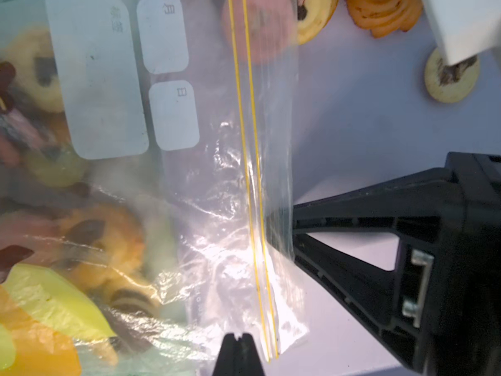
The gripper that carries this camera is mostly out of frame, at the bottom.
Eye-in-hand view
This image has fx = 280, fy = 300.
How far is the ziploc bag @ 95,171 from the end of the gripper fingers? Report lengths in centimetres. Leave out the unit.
8.7
